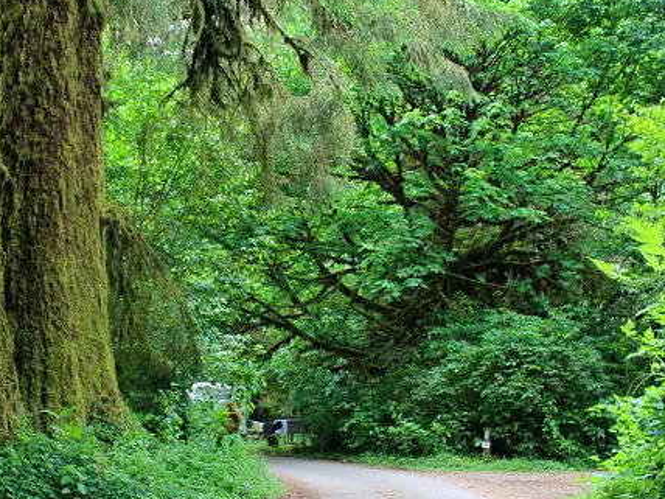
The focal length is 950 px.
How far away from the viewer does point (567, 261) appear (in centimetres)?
2238

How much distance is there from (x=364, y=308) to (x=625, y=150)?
7.34 metres

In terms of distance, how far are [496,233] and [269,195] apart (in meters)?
10.9

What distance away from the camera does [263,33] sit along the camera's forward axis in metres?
13.9

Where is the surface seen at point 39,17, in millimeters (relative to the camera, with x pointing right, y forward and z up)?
(-3160, 10121, 2501)

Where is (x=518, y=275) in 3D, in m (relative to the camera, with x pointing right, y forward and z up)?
(4.57, 23.98, -0.66)

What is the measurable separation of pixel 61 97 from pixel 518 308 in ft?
50.5

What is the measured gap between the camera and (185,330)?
12833 mm

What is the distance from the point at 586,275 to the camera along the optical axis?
23.1 m

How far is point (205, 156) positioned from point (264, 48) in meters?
2.18

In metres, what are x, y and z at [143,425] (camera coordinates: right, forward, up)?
(-2.57, 12.79, -2.39)

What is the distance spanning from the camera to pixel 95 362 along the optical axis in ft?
33.5

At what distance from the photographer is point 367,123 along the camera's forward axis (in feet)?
71.7

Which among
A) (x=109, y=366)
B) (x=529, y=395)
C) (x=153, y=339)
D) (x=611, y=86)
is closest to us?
(x=109, y=366)

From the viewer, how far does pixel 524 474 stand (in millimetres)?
17679

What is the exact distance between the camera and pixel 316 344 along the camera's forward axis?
24088 mm

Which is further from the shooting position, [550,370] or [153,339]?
[550,370]

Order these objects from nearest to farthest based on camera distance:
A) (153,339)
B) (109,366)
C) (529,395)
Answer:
(109,366)
(153,339)
(529,395)

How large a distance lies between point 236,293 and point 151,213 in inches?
138

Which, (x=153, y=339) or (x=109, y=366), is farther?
(x=153, y=339)

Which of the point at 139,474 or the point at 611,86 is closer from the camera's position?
the point at 139,474

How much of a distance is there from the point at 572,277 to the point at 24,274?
15.8m

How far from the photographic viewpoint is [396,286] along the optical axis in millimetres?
21684
